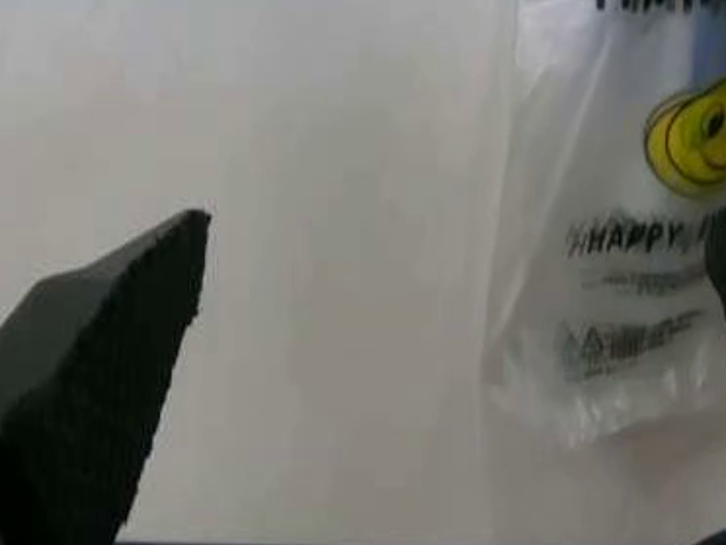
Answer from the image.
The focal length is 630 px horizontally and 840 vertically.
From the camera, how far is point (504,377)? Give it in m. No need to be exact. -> 0.45
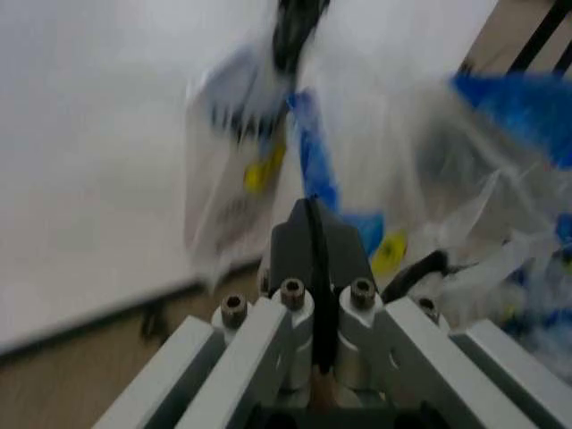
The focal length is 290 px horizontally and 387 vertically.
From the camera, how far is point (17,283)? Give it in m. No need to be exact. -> 0.45
